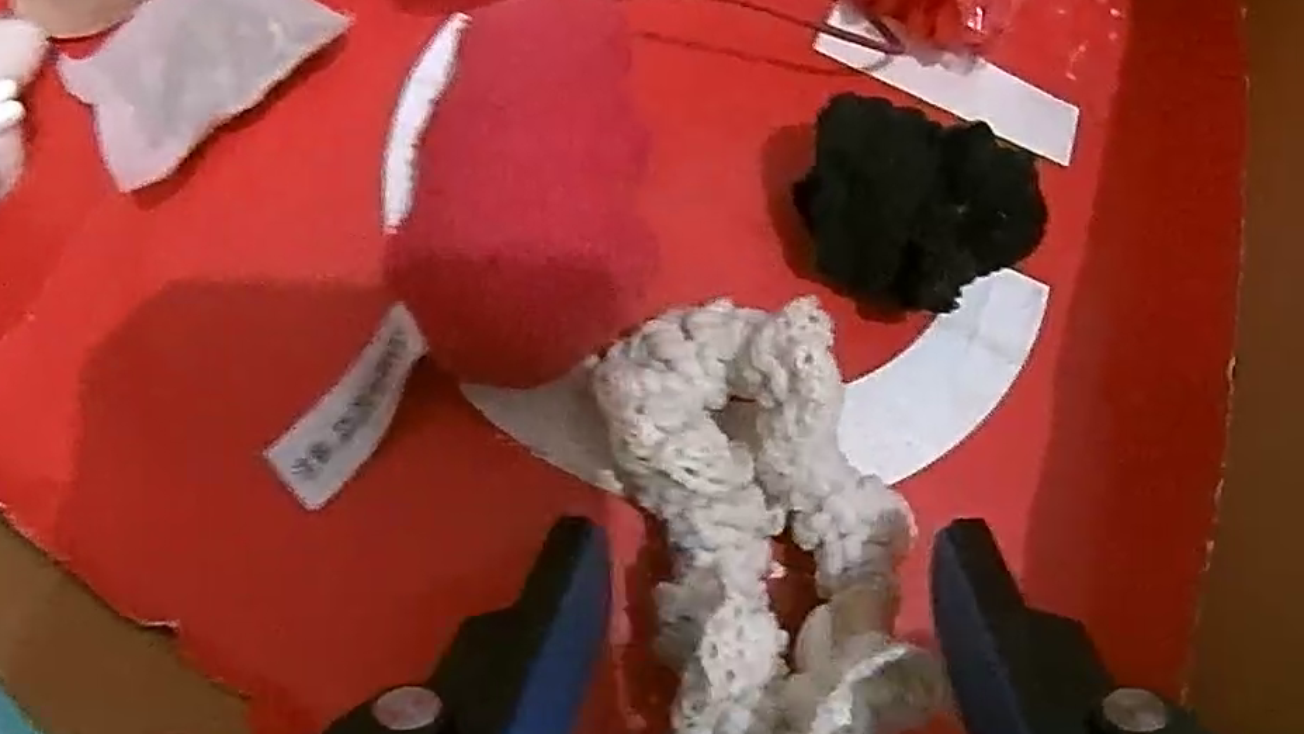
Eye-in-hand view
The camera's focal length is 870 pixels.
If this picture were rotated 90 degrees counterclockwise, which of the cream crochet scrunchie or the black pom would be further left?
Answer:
The black pom.
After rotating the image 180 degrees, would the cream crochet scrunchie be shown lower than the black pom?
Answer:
No.
